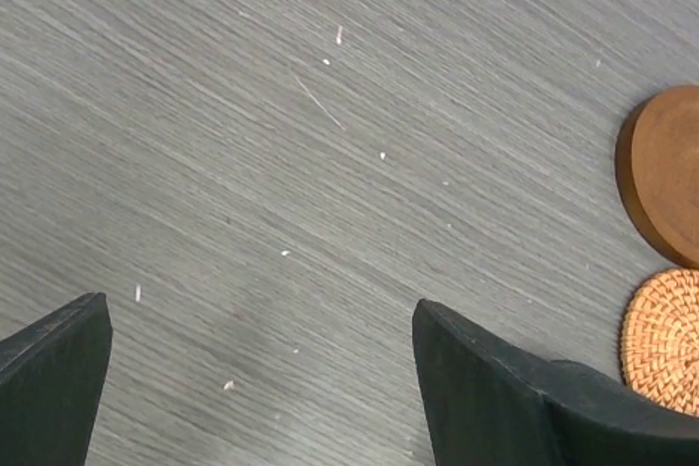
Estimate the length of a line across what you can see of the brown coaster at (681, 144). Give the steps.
True span ≈ 10.4 cm
Opposite edges: (681, 87), (681, 265)
Apparent span = 265 - 87 = 178 px
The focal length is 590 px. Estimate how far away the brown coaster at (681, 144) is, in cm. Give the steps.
Depth = focal length · true span / apparent span = 590 · 10.4 / 178 = 34.5 cm
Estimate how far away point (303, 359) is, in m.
0.267
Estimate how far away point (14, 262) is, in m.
0.245
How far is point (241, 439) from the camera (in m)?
0.254
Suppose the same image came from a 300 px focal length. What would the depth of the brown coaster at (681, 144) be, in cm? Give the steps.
Depth = focal length · true span / apparent span = 300 · 10.4 / 178 = 17.5 cm
